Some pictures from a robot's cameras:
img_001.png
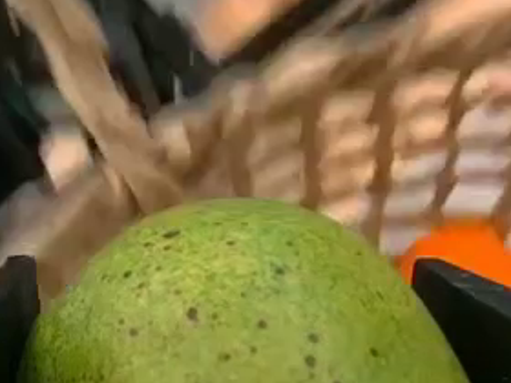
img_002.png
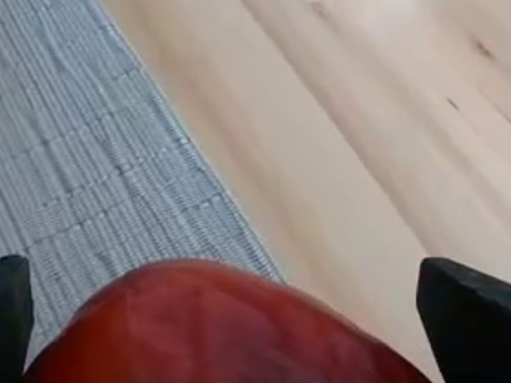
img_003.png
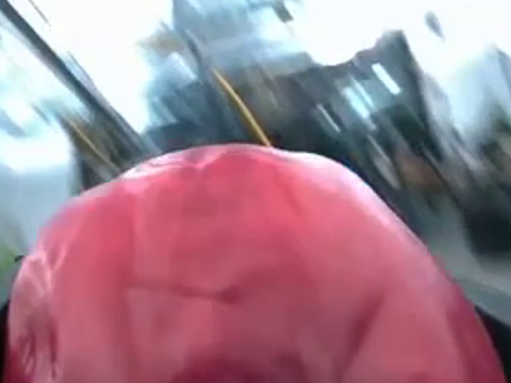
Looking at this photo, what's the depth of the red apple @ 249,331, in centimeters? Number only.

6.8

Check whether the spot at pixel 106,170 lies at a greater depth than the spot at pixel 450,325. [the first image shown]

yes

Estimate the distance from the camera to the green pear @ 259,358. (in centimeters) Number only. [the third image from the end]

7.1

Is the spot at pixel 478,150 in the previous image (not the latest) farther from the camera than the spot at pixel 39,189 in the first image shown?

no

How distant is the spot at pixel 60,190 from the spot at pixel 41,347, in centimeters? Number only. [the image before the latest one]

4.3

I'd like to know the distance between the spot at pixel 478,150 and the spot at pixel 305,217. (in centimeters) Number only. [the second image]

5.7

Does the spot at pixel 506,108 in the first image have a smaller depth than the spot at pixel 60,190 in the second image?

no

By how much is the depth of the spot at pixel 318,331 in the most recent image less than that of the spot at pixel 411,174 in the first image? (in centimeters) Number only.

15.7

